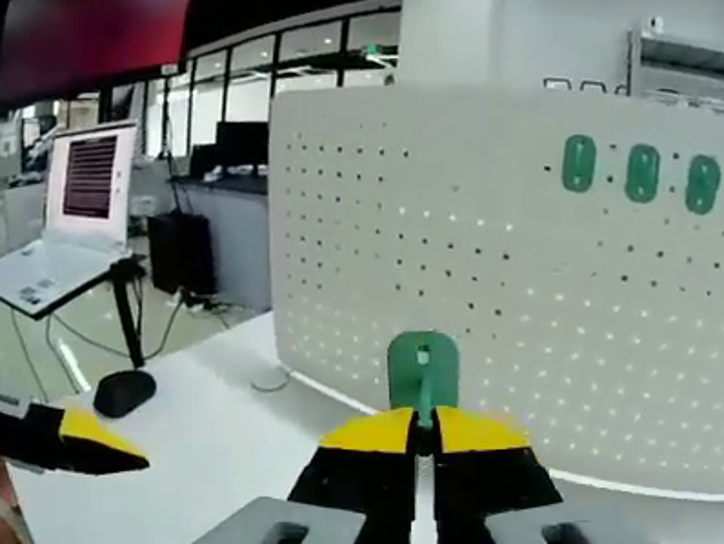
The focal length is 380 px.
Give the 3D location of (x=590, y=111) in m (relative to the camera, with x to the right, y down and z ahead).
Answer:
(0.169, -0.119, 0.233)

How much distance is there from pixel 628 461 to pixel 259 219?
6.917ft

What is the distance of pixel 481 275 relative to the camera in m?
0.326

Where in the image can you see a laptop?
(73, 210)

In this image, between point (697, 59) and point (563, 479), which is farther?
point (697, 59)

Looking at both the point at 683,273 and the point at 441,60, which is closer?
the point at 683,273

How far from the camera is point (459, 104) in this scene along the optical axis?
0.965 feet

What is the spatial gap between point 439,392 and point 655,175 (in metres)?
0.234

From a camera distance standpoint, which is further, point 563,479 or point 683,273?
point 563,479

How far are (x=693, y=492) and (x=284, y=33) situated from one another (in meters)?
5.052

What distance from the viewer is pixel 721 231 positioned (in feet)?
0.636

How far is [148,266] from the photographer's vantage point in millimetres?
3005

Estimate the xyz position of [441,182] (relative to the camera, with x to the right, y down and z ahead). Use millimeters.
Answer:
(69, -78, 325)

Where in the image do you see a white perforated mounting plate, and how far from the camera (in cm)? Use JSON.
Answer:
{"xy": [657, 328], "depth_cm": 24.3}

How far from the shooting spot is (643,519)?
24.6cm

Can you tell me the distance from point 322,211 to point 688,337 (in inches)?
14.93

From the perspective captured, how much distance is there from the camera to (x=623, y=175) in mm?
233

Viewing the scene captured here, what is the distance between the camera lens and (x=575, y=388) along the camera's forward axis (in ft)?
0.982

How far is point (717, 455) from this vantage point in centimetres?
22.2
